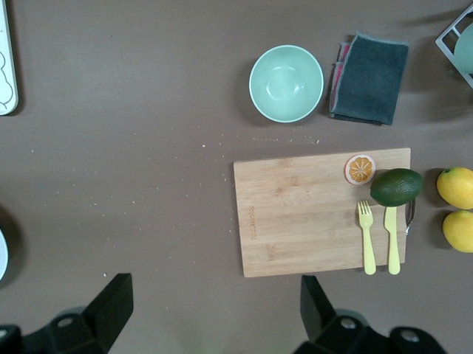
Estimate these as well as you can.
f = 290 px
| TCP to the wooden cutting board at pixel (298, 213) along tool axis (m) | 0.382 |
| the wooden cutting board left or right of hand | right |
| the orange slice lateral position vs fingertips (m; positive means right) | 0.240 |
| fingers-to-orange slice vertical offset, tool frame (m; use signs: + is up) | 0.036 |
| tool tip to the orange slice along axis (m) | 0.369 |
